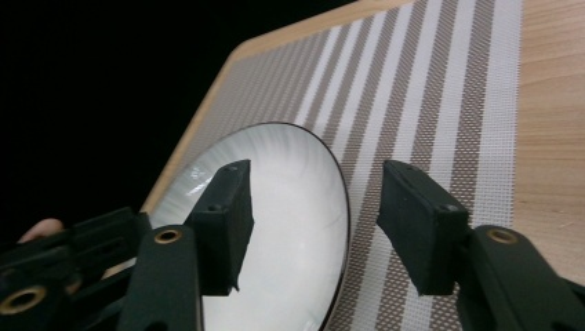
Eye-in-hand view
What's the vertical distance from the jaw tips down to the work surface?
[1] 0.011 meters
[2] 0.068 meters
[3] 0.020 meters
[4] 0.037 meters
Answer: [2]
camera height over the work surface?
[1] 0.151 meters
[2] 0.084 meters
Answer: [1]
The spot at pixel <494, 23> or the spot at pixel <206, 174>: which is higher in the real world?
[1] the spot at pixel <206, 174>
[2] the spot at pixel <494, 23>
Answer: [1]
